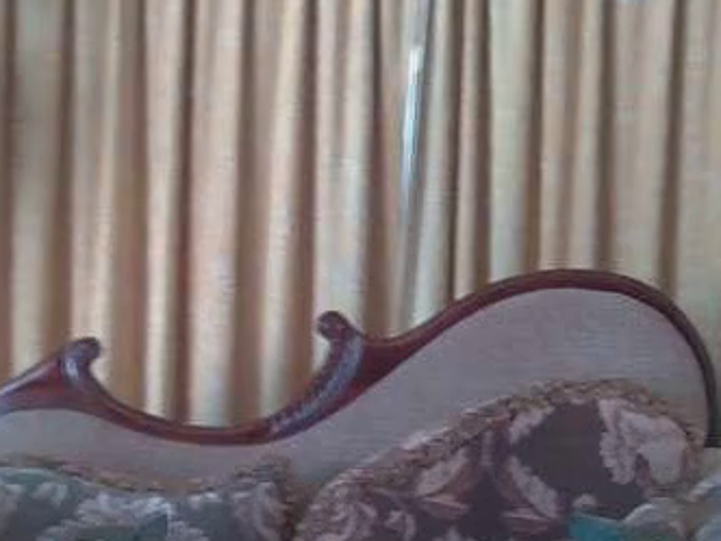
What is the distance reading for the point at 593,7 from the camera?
240.2cm

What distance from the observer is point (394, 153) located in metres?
2.381

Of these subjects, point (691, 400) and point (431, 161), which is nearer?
point (691, 400)

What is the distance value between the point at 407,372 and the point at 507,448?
34.5cm

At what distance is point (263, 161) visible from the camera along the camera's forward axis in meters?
2.409

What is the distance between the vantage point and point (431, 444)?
1578 mm

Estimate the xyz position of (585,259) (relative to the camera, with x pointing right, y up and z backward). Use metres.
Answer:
(0.609, 0.027, -2.337)

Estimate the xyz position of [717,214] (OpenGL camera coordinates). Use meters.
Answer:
(0.966, 0.150, -2.344)

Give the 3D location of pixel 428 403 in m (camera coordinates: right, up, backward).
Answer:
(0.142, -0.276, -1.756)

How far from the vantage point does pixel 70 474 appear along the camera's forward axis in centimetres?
162.6

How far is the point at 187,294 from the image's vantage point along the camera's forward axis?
2.417 m

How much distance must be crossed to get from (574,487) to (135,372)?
1385mm

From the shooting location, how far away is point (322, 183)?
2.390 metres

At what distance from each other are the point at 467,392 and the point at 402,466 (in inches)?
9.82

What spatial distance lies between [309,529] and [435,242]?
1032 mm

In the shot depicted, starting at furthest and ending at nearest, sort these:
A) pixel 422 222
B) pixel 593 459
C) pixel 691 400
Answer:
pixel 422 222, pixel 691 400, pixel 593 459

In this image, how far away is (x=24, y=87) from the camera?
246.7cm

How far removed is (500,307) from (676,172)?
864 mm

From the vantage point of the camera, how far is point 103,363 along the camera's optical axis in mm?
2402

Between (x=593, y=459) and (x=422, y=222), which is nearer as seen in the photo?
(x=593, y=459)

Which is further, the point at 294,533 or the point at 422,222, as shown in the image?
the point at 422,222

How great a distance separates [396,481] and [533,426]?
269 mm

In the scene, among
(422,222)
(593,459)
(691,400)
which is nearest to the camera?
(593,459)
